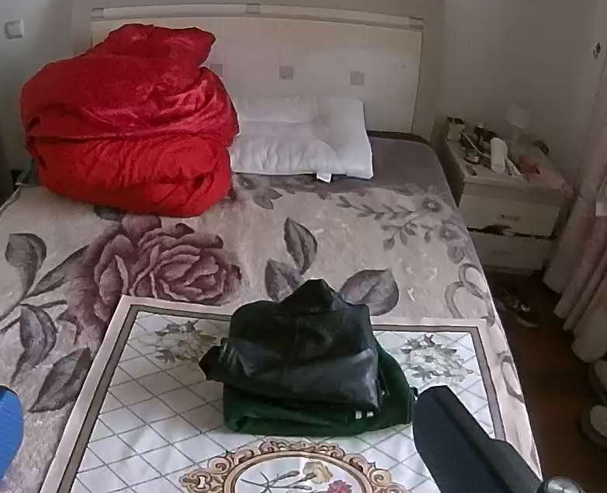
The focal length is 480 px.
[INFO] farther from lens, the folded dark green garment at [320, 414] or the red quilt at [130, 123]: the red quilt
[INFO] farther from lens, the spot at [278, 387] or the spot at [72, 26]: the spot at [72, 26]
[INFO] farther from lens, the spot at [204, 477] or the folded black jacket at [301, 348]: the folded black jacket at [301, 348]
